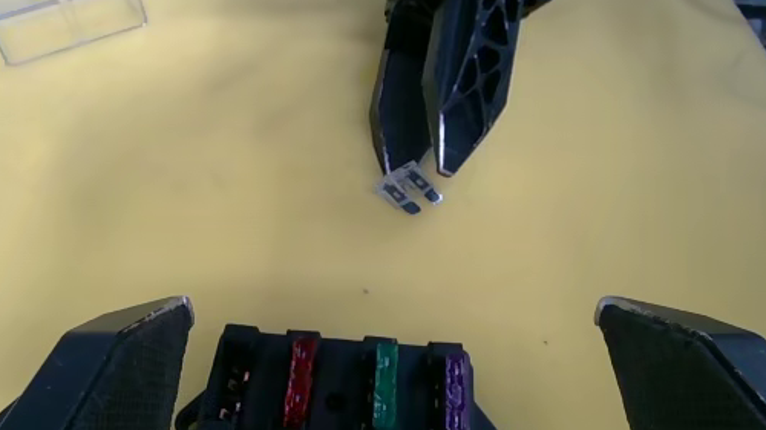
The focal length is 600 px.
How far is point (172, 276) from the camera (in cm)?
18.5
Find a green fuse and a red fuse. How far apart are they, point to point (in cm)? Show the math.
Green fuse: at (382, 381), depth ≈ 12.3 cm
Red fuse: at (301, 372), depth ≈ 12.7 cm
Gap in the image plane ≈ 1.7 cm
Depth gap = 12.7 - 12.3 = 0.4 cm
Distance = √(gap in the image plane² + depth gap²) = √(1.7² + 0.4²) = 1.7 cm
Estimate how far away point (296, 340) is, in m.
0.132
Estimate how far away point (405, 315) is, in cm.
17.5
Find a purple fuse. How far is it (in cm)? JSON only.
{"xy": [454, 392], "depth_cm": 12.1}
